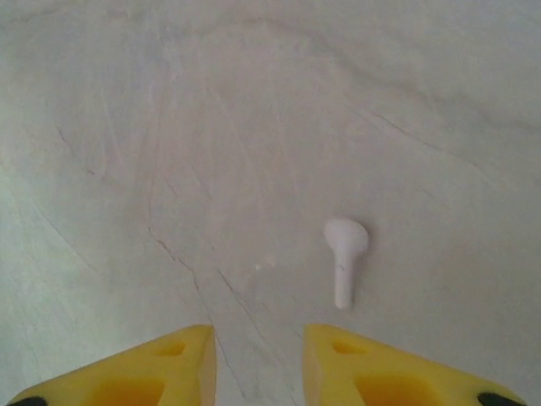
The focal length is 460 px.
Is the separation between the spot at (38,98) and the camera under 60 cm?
yes
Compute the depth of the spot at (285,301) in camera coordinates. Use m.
~0.188 m
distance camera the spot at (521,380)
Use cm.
~14.2 cm
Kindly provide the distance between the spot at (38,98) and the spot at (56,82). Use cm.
~2.2 cm
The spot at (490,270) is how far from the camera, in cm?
~14.5 cm
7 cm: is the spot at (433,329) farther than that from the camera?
yes
